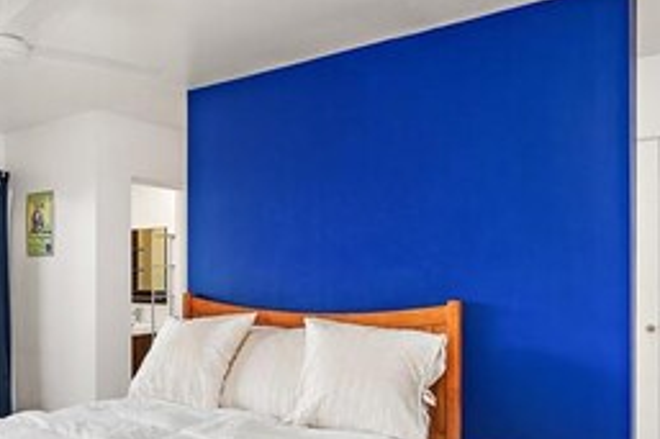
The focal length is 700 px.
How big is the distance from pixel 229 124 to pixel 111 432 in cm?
207

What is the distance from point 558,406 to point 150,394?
5.73 feet

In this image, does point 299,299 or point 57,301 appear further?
point 57,301

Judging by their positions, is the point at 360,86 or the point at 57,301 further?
the point at 57,301

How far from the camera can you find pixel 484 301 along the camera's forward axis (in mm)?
3260

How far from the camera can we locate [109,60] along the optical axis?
3.40m

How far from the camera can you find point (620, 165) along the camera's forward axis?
303cm

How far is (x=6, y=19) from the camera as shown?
92.9 inches

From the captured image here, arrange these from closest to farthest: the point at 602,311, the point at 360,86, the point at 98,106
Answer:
the point at 602,311 < the point at 360,86 < the point at 98,106

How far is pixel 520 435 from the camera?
10.2 ft

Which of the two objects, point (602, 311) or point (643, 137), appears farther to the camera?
point (643, 137)

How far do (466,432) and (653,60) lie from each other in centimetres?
212

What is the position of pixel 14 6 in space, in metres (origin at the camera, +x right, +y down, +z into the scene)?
(-1.20, -0.81, 2.53)

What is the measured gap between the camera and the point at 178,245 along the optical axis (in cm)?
694

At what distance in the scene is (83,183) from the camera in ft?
15.1

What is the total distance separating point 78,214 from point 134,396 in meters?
1.78

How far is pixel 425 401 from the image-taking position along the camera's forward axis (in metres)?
2.96

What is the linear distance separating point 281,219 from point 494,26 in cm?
133

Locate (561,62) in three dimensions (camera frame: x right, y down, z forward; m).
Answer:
(0.85, -0.60, 3.19)

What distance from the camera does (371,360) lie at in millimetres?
2978

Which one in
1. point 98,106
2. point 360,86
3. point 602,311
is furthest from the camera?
point 98,106

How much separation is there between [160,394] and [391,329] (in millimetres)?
1111

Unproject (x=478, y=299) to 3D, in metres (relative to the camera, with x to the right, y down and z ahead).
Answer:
(0.59, 0.36, 3.27)
